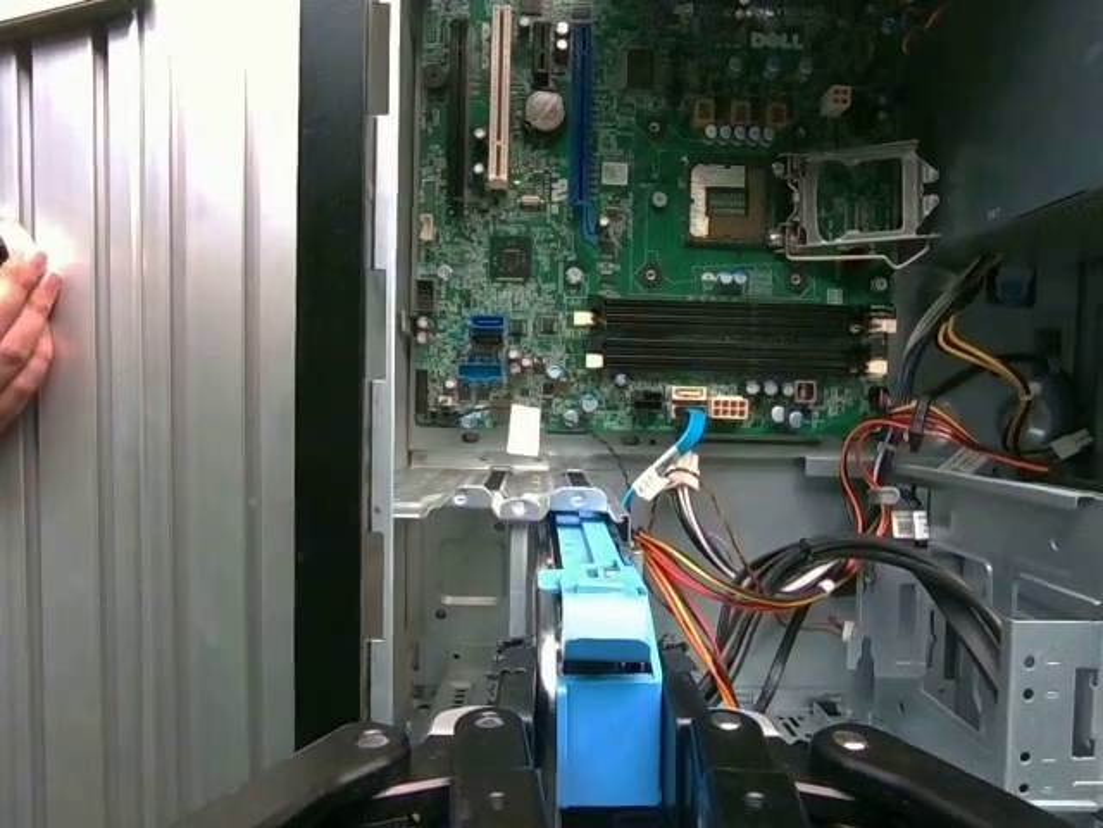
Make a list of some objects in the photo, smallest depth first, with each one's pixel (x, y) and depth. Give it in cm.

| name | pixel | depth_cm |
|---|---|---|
| black RAM slot | [542, 31] | 33.6 |
| black RAM slot | [457, 145] | 34.0 |
| metal CPU socket bracket | [802, 169] | 34.2 |
| green computer motherboard | [605, 195] | 34.7 |
| metal computer case | [450, 545] | 36.7 |

